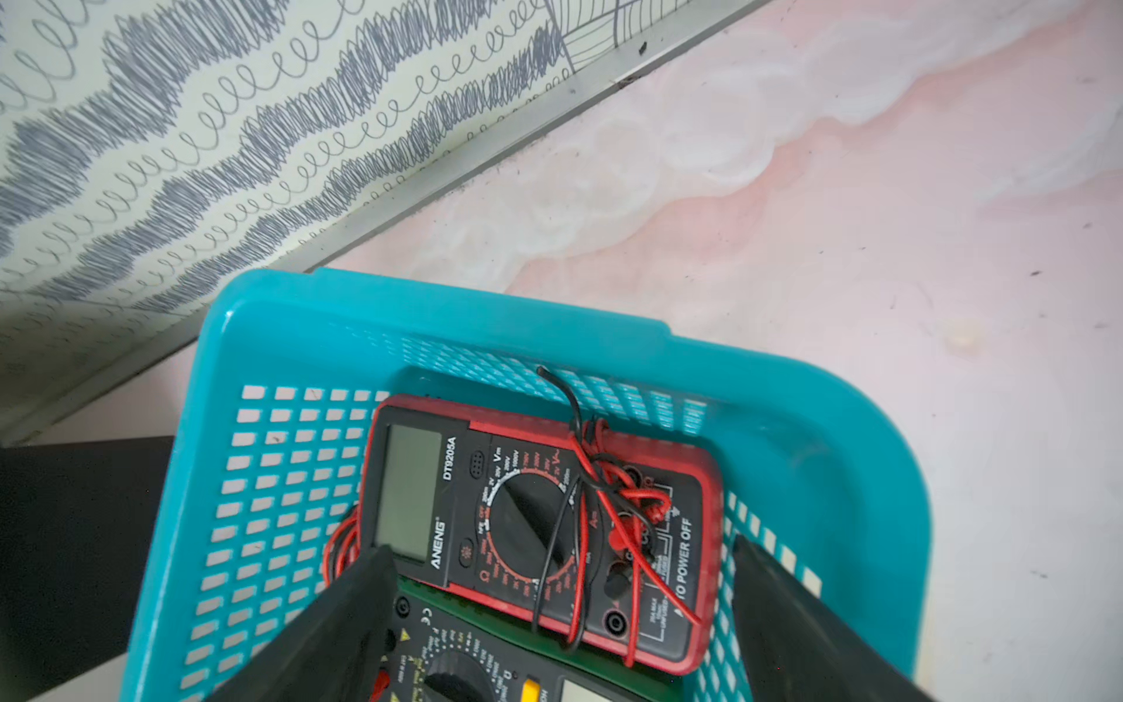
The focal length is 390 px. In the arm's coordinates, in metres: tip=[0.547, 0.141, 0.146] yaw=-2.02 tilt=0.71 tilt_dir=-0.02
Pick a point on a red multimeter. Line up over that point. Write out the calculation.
Red multimeter: at (469, 471)
Where the gripper would land: (615, 507)
Error right in the image ≈ -0.078 m
Error up in the image ≈ 0.007 m
Image right, in the arm's axes = (cos(yaw), sin(yaw)) = (cos(-2.02), sin(-2.02)) = (-0.434, -0.901)
Image up, in the arm's axes = (-sin(yaw), cos(yaw)) = (0.901, -0.434)
Move = error right × image right + error up × image up = -0.078 × (-0.434, -0.901) + 0.007 × (0.901, -0.434) = (0.040, 0.067) m
Target = tip + move = (0.547, 0.141) + (0.040, 0.067) = (0.587, 0.208) m
Length of the move = √(0.040² + 0.067²) = 0.078 m
Lined up before the move (within 0.02 m)? 0.078 ≥ 0.02, so no
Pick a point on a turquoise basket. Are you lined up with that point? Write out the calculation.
Turquoise basket: at (321, 342)
Where the gripper would land: (615, 507)
Error right in the image ≈ -0.148 m
Error up in the image ≈ 0.067 m
Image right, in the arm's axes = (cos(yaw), sin(yaw)) = (cos(-2.02), sin(-2.02)) = (-0.434, -0.901)
Image up, in the arm's axes = (-sin(yaw), cos(yaw)) = (0.901, -0.434)
Move = error right × image right + error up × image up = -0.148 × (-0.434, -0.901) + 0.067 × (0.901, -0.434) = (0.125, 0.104) m
Target = tip + move = (0.547, 0.141) + (0.125, 0.104) = (0.672, 0.245) m
Length of the move = √(0.125² + 0.104²) = 0.163 m
Lined up (within 0.02 m)? 0.163 ≥ 0.02, so no
